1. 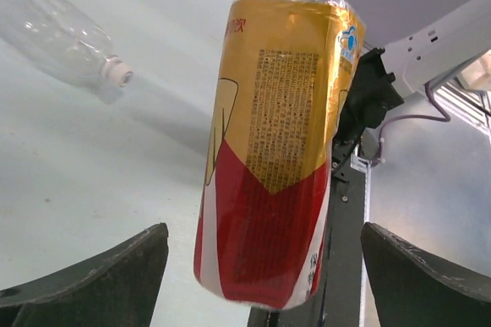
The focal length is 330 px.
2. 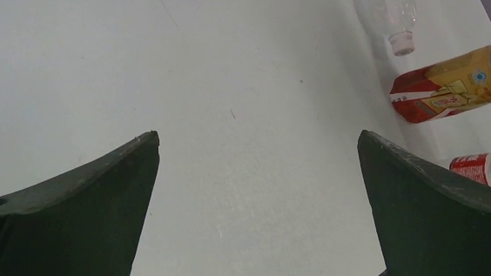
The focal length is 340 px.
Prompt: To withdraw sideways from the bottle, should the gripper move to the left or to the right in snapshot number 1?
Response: Right

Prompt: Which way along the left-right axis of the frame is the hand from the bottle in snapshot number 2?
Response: Left

